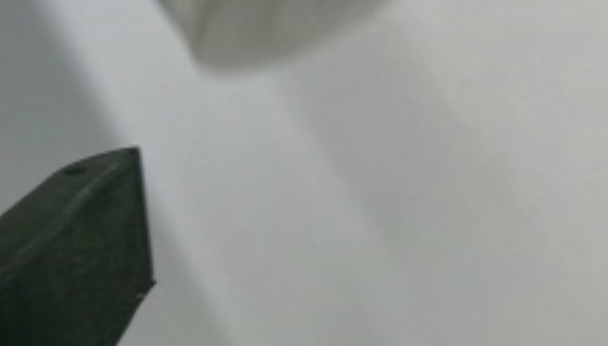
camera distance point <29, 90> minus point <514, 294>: -0.061 metres
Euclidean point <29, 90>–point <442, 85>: 0.173 metres
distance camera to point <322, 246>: 0.238 metres
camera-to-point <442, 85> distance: 0.281 metres
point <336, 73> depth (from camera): 0.259 metres
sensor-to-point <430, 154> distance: 0.269 metres
